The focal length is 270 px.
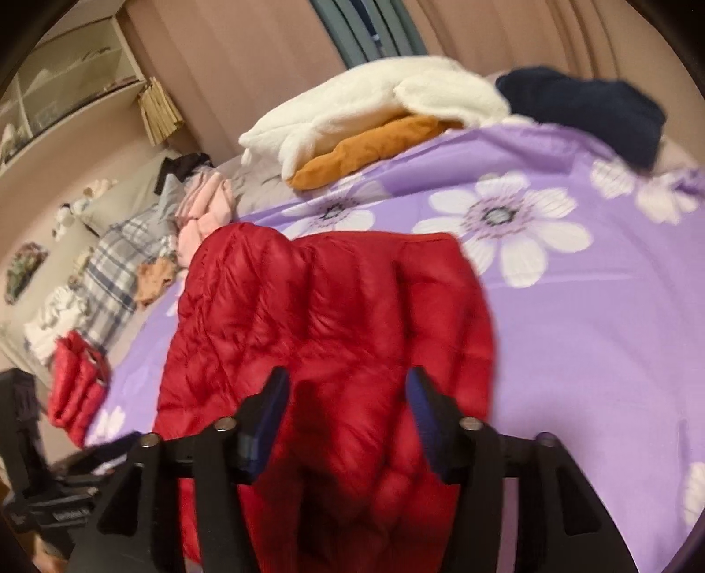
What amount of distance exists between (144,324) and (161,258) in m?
0.27

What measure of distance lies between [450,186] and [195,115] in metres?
1.43

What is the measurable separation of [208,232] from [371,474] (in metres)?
0.65

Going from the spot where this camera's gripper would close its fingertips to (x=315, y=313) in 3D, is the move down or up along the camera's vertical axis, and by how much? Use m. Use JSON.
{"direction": "up", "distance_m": 0.030}

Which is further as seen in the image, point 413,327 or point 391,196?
point 391,196

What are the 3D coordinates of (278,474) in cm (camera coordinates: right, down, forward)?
(-2.9, 6.8, 8.9)

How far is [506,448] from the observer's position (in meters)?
0.06

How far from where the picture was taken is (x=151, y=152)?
104.9 cm

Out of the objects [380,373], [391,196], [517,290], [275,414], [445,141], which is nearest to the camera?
[275,414]

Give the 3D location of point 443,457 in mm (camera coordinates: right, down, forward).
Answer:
(25, 44, 64)

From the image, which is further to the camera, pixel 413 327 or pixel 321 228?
pixel 321 228

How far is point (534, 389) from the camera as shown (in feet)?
0.53

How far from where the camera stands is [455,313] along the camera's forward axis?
0.446 ft

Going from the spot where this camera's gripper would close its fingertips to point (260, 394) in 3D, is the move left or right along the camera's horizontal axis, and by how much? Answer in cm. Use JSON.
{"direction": "left", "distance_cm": 3.3}

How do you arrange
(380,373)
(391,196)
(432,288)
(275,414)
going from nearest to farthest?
(275,414)
(380,373)
(432,288)
(391,196)

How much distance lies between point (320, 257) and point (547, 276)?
22.7cm

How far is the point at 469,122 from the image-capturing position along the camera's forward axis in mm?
342

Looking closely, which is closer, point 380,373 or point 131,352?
point 380,373

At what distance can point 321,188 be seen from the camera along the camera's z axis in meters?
0.49

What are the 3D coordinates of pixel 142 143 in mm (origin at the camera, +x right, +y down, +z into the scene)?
(-1188, -885, 1005)

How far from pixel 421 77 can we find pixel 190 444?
0.60 m

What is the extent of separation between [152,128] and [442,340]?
171.7cm

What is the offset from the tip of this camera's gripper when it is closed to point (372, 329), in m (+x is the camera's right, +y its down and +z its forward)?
(0.009, -0.023, 0.003)

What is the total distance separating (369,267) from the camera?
0.14 metres

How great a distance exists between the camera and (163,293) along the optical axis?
657 millimetres

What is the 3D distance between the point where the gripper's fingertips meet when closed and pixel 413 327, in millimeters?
39

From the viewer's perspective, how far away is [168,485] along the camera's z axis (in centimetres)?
5.0
